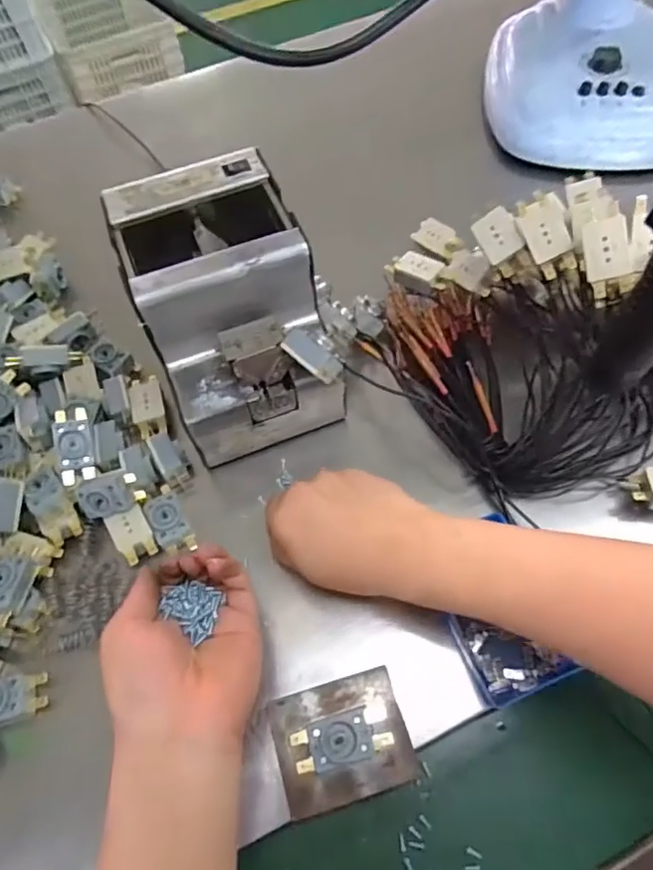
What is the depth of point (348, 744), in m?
0.321
